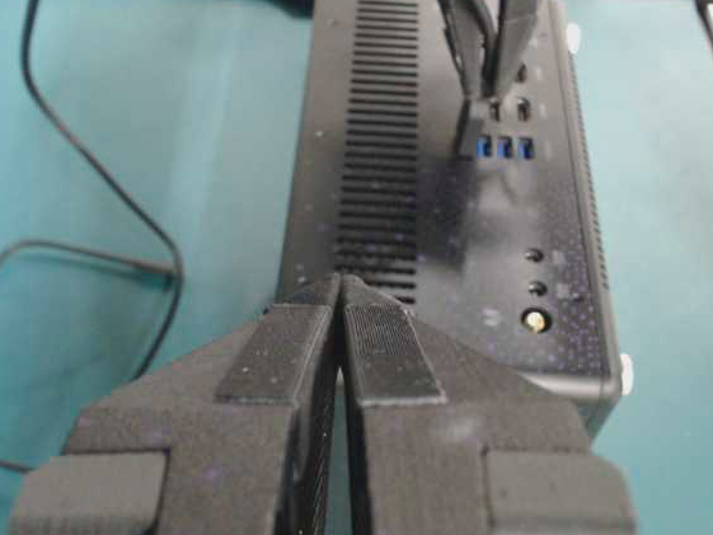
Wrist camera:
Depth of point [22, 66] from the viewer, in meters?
It's 0.617 m away.

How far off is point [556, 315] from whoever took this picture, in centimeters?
Roughly 28.7 cm from the viewpoint.

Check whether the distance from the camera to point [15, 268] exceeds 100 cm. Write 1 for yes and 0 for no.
0

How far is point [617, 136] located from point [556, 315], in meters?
Best guess: 0.368 m.

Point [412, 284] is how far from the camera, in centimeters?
Roughly 29.4 cm from the viewpoint.

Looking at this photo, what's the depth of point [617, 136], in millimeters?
Looks like 613 mm.

